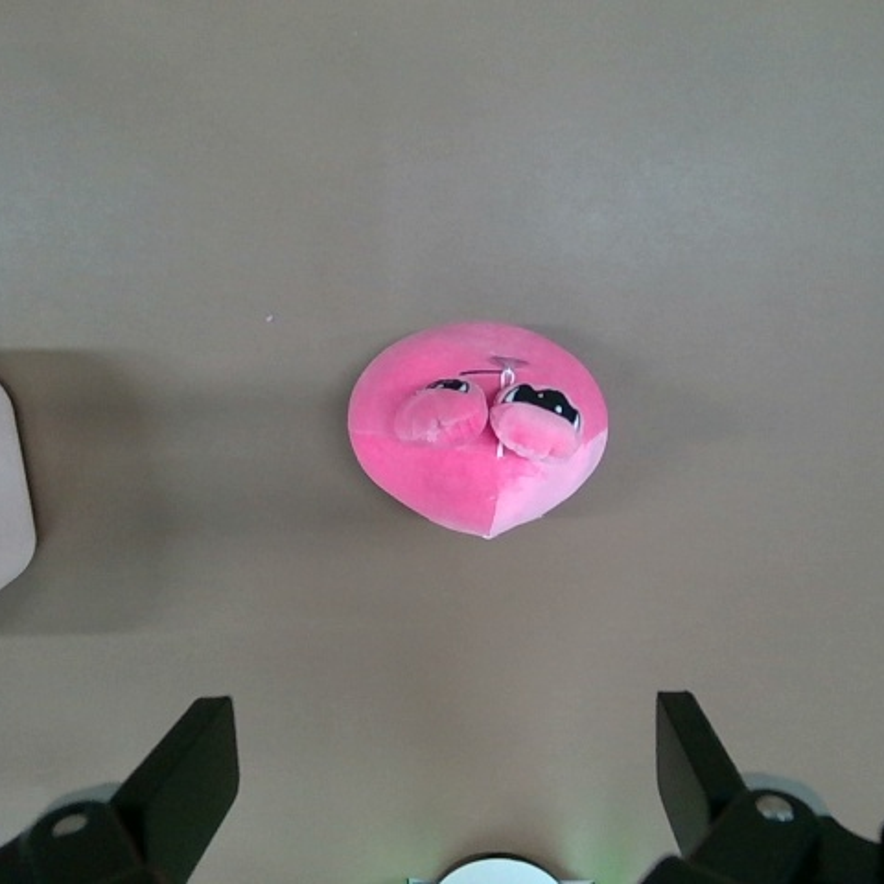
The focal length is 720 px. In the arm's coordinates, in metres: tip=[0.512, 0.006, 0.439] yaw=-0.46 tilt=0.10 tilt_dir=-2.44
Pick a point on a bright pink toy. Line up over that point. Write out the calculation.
Bright pink toy: pixel (476, 418)
Spot straight below the gripper: (490, 445)
Error right in the picture ≈ -0.007 m
Error up in the picture ≈ 0.022 m
Picture right, in the arm's axes = (cos(yaw), sin(yaw)) = (cos(-0.46), sin(-0.46)) = (0.896, -0.444)
Picture up, in the arm's axes = (-sin(yaw), cos(yaw)) = (0.444, 0.896)
Move = error right × picture right + error up × picture up = -0.007 × (0.896, -0.444) + 0.022 × (0.444, 0.896) = (0.003, 0.023) m
Target = tip + move = (0.512, 0.006) + (0.003, 0.023) = (0.515, 0.029) m
Distance to move = √(0.003² + 0.023²) = 0.023 m
Lined up to begin with (within 0.02 m)? 0.023 ≥ 0.02, so no
